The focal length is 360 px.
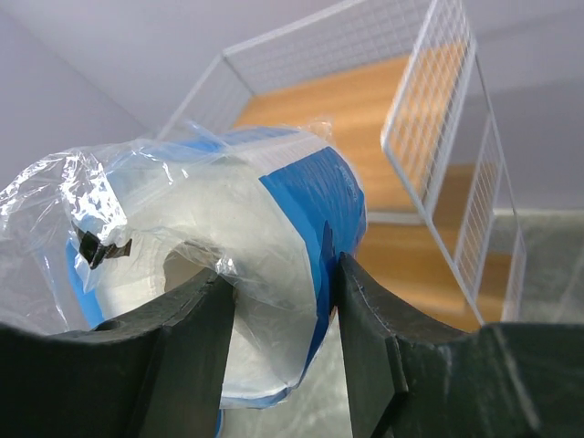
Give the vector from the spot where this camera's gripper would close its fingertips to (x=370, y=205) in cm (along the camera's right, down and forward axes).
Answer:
(6.0, -2.7, 12.1)

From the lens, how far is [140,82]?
2.260 ft

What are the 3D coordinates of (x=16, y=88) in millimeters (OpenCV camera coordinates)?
(-516, -234, 649)

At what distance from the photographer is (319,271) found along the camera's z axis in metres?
0.123

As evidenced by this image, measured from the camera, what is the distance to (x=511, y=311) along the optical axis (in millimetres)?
529

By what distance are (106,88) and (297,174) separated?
0.776m

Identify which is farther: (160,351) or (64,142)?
(64,142)

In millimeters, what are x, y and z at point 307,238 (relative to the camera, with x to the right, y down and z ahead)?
(3, 7, 120)

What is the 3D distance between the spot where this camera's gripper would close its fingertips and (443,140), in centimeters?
18.3

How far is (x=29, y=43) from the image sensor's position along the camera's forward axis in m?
0.663

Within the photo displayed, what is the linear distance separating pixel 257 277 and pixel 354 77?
33.2 cm

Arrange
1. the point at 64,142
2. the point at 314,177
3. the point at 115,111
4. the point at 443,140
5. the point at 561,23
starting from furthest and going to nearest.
1. the point at 115,111
2. the point at 64,142
3. the point at 561,23
4. the point at 443,140
5. the point at 314,177

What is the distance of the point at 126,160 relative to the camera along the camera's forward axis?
11.5 centimetres

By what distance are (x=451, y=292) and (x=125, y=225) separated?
334mm

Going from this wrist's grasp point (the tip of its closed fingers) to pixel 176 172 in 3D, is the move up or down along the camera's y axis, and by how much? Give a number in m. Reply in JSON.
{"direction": "up", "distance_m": 0.033}

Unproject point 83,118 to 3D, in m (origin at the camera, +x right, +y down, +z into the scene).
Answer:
(-0.444, -0.204, 0.732)

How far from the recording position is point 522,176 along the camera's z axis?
0.574m

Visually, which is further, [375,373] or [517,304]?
[517,304]

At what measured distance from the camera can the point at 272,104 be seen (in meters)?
0.460

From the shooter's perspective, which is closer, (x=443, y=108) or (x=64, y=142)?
(x=443, y=108)

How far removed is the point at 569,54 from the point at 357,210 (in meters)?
0.390

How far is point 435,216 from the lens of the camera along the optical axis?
42.4 centimetres

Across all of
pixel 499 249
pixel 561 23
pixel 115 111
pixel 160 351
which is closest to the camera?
pixel 160 351

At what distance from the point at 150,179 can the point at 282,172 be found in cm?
4.3

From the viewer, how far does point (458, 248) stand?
318 mm

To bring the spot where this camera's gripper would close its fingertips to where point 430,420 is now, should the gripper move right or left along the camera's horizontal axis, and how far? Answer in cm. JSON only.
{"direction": "right", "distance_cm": 2.4}

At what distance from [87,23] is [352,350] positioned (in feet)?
2.354
